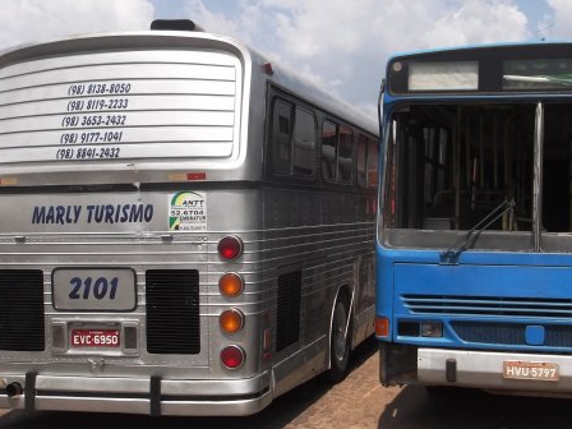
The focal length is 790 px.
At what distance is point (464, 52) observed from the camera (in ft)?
20.3

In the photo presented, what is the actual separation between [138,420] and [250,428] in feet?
3.45

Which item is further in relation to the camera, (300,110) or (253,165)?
(300,110)

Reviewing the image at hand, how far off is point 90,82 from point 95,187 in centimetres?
89

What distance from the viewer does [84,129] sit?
640 cm

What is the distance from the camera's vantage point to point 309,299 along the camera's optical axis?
7502 mm

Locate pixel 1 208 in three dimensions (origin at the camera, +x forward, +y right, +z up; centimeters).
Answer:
(650, -228, 5)

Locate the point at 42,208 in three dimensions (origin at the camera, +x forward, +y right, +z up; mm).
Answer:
(6381, -1921, 45)

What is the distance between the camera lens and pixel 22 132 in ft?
21.7

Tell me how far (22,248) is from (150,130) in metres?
1.40

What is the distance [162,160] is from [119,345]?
1.48m

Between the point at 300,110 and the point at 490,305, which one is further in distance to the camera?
the point at 300,110

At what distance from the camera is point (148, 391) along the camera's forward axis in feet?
19.9

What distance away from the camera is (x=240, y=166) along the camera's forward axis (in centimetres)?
598

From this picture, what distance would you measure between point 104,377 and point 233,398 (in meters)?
1.05

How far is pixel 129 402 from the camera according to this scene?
611 cm

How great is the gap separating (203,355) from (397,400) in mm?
2576

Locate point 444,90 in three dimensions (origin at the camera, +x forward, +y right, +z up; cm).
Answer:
(622, 126, 99)

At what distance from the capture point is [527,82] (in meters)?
6.01

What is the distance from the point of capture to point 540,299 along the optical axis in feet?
18.8
